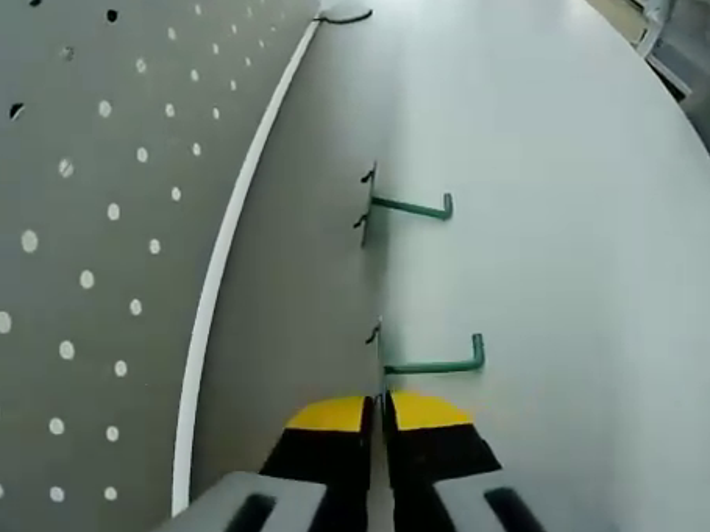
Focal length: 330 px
> If I drew a straight line from the surface at x=356, y=301 to the surface at x=345, y=30, how long would it be?
26.6 cm.
> Between the surface at x=345, y=35 and the surface at x=607, y=49, how far is it?
27.0 cm.
> Tell me whether the surface at x=345, y=35 is closer to the camera than the surface at x=356, y=301.
No.
> Depth reading at the surface at x=314, y=362?
13.7 cm.
> Depth-wise, which is further back, the surface at x=326, y=336 or the surface at x=607, y=49?
The surface at x=607, y=49.
> For this image, determine the depth of the surface at x=267, y=31.
18.4 cm.
> How far back from the lens is the surface at x=345, y=30?
25.9 cm.
